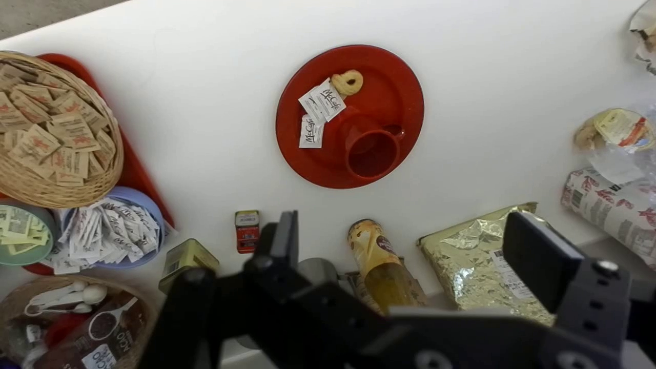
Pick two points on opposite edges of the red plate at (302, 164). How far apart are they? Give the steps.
Real span ≈ 26.4 cm
Opposite edges: (295, 170), (404, 62)
Span in the image = √((404 − 295)² + (170 − 62)²) = 153 px
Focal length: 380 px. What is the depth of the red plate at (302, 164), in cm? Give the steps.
Depth = focal length × real span / span in the image = 380 × 26.4 / 153 = 65.6 cm
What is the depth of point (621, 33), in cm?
65.5
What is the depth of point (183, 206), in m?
0.705
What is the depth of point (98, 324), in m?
0.737
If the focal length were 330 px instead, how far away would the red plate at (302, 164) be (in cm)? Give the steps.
Depth = focal length × real span / span in the image = 330 × 26.4 / 153 = 56.9 cm
